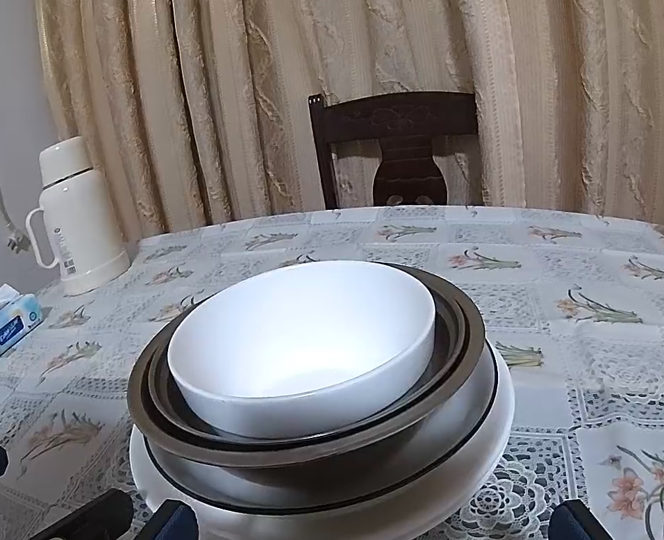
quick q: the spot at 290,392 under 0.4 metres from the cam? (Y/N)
Y
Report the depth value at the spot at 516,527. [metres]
Approximately 0.149 metres
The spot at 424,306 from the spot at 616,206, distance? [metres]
Approximately 0.847 metres
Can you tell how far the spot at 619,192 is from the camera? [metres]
Approximately 0.775 metres
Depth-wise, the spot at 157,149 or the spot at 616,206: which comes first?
The spot at 616,206
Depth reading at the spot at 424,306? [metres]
Approximately 0.174 metres
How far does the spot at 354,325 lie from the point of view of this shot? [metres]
Approximately 0.212 metres
